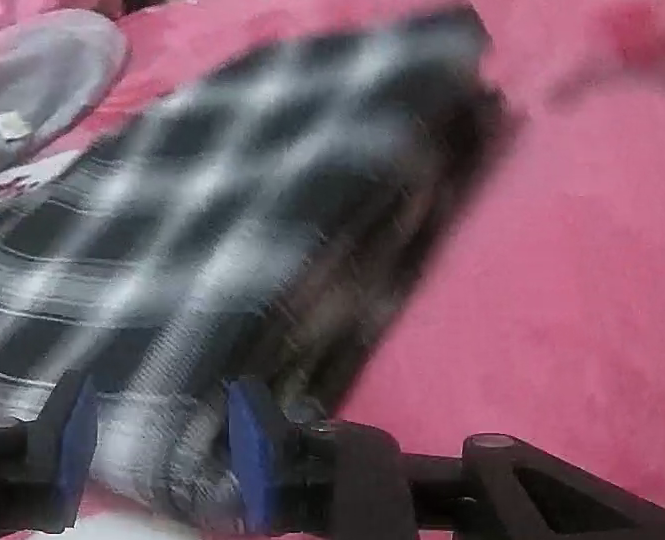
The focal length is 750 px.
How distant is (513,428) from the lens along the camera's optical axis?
0.613 ft

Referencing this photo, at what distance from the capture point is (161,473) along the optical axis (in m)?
0.195

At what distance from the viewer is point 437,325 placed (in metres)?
0.233

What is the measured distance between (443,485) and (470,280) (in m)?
0.150

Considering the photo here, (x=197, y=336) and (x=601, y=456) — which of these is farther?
(x=197, y=336)

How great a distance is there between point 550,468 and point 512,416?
0.097m

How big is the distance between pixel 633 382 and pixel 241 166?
0.185 m

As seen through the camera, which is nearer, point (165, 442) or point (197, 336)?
point (165, 442)

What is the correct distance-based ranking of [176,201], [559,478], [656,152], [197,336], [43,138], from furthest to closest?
[43,138] > [176,201] > [656,152] > [197,336] > [559,478]

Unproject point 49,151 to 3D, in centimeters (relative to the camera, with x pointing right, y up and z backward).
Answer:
(-24.0, 10.1, -60.9)

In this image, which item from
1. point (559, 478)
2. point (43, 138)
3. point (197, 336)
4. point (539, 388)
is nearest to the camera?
point (559, 478)

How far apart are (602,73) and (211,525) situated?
261 millimetres

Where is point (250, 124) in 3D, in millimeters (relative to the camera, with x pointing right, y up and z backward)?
(-36, 64, -331)

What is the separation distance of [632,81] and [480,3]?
0.743ft

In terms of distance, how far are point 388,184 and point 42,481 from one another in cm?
18.0

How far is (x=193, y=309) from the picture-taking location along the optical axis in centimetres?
23.9

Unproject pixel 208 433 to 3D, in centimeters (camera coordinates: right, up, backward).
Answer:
(-3.3, -4.5, -20.2)

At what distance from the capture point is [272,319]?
21.7 centimetres

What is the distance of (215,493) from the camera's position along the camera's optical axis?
190 mm

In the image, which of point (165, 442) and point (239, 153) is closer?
point (165, 442)

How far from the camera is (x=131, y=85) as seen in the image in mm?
705

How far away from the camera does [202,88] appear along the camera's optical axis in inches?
14.53

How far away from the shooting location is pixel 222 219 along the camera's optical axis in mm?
280
